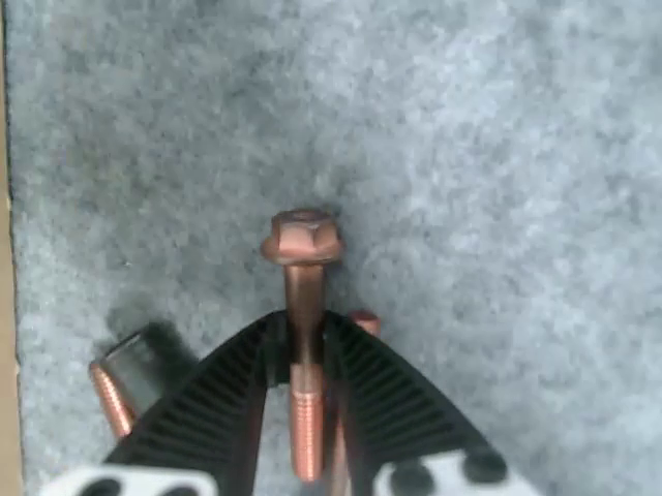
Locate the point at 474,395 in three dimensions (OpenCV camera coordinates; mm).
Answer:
(40, 40, 128)

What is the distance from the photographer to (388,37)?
0.11 m

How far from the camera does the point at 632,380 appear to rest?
0.12 meters

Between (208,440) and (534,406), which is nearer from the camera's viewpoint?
(208,440)

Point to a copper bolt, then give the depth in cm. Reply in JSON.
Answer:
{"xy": [302, 242], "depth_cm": 10.3}

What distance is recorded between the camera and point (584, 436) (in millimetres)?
128

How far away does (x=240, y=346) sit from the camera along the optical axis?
4.16 inches

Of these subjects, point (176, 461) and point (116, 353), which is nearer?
point (176, 461)

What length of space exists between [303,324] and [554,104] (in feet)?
0.25

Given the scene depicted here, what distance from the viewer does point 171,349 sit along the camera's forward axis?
12.9cm

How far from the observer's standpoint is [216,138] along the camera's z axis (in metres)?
0.12

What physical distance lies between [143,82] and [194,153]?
0.070ft

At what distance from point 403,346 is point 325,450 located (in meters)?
0.04

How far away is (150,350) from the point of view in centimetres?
12.4

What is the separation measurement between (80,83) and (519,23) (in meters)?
0.11

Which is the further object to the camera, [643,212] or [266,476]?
[266,476]

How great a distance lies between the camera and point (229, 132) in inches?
4.64

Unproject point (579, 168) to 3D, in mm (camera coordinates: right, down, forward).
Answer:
(59, -19, 110)
